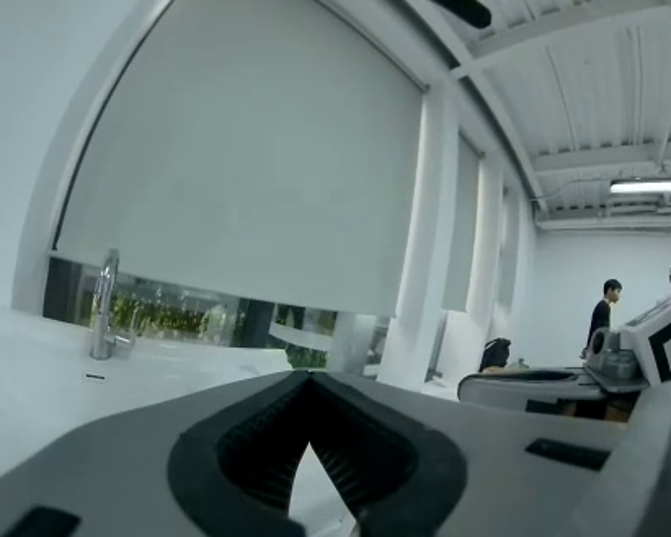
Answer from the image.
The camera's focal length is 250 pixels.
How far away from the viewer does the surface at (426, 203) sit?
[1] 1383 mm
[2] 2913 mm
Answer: 1
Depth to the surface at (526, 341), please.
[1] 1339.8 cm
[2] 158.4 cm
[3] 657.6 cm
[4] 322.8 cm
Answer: 4
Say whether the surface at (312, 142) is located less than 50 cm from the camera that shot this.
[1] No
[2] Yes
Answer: 1
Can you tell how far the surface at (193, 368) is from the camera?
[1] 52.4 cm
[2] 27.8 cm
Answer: 1
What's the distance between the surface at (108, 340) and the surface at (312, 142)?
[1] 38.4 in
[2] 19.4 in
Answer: 1
